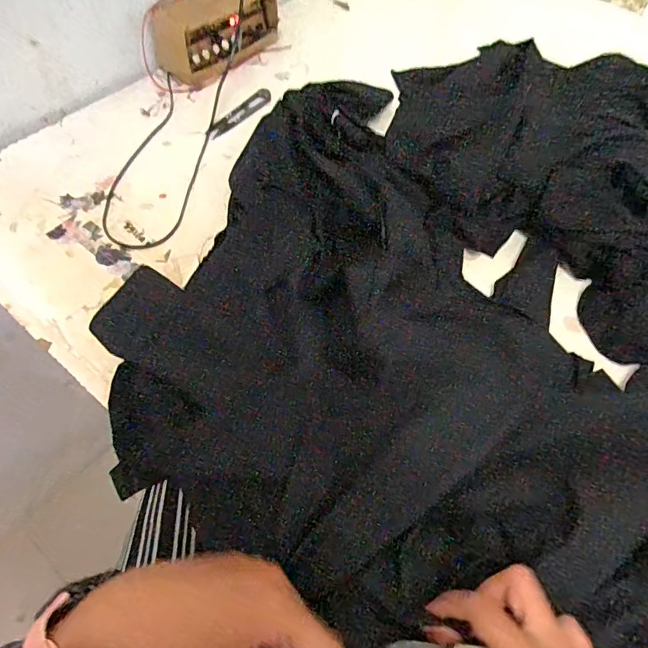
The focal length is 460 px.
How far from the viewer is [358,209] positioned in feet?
1.558

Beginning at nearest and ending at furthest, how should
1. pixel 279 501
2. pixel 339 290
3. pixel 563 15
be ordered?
pixel 279 501, pixel 339 290, pixel 563 15

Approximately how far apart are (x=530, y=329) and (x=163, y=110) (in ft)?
1.763

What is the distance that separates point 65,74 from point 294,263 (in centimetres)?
41.9

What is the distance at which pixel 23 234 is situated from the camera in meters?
0.507

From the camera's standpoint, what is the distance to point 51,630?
0.249 meters

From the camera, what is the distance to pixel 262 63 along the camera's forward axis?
26.83 inches

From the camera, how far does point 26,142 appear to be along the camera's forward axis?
0.576 metres

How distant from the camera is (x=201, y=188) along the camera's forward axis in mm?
557

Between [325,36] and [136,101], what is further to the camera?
[325,36]

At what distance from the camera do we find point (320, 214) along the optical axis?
1.525 feet

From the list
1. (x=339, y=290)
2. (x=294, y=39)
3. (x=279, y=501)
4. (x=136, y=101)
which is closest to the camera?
(x=279, y=501)

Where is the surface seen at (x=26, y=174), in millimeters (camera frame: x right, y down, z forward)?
(-345, -174, 541)

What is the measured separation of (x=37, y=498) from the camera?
1.092 meters

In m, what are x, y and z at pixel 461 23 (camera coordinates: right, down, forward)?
(0.233, -0.509, 0.788)

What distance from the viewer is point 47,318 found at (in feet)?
1.502

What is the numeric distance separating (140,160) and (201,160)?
75 mm

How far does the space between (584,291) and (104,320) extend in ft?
1.523

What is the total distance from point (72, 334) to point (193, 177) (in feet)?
0.773

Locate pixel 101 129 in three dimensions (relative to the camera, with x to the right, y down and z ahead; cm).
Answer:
(-28.3, -24.8, 59.4)

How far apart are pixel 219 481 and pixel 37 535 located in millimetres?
1037

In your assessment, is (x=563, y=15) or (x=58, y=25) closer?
(x=58, y=25)

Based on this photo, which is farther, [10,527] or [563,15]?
[10,527]
